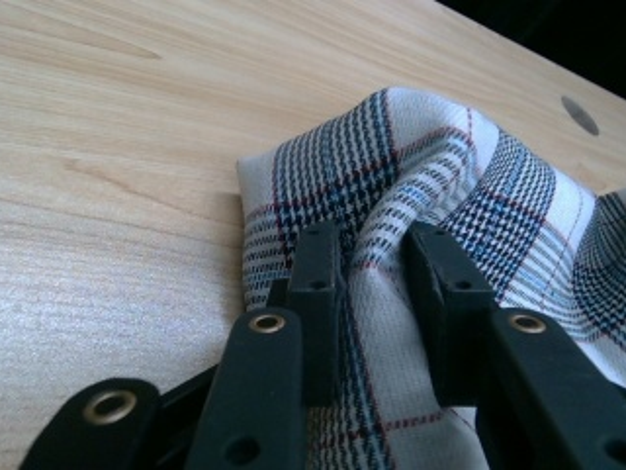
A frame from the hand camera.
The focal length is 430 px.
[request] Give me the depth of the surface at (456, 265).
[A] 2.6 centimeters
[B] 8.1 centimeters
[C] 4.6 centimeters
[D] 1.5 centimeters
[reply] B
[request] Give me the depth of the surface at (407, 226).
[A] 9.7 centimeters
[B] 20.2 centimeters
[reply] A
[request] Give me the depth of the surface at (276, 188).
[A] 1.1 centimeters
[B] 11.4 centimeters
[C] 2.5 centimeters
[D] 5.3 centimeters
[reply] B
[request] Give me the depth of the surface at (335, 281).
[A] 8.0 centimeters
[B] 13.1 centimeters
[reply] A
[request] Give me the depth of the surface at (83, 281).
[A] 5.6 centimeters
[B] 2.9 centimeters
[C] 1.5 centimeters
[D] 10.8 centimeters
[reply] D
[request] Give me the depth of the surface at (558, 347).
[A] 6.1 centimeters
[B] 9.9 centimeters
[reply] A
